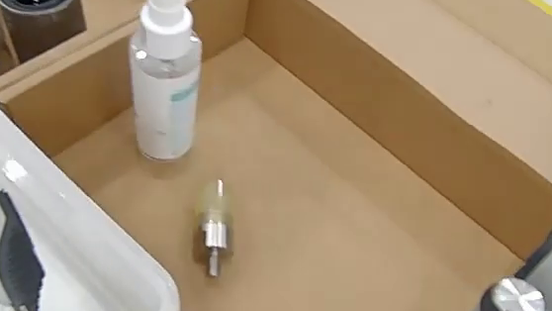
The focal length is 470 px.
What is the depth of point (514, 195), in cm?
31.5
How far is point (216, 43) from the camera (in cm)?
37.6
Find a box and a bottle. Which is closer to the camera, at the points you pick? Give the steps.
Box: pixel (413, 54), depth ≈ 35.0 cm
Bottle: pixel (162, 73), depth ≈ 25.7 cm
Compare the depths: 25.7 < 35.0
Closer to the camera: bottle
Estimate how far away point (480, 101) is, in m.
0.339
